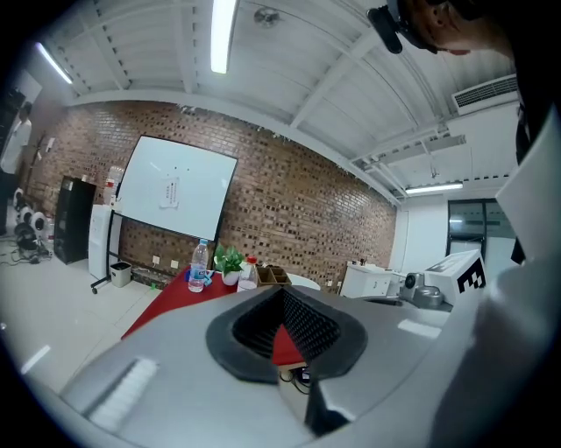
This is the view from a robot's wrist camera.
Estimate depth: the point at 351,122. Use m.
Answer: Around 1.626 m
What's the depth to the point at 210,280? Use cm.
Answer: Around 59.5 cm
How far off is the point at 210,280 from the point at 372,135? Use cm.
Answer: Around 281.7 cm
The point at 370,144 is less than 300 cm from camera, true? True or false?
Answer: True
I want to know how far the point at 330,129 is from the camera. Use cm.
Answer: Around 189.7 cm
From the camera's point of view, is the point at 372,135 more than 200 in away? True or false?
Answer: False
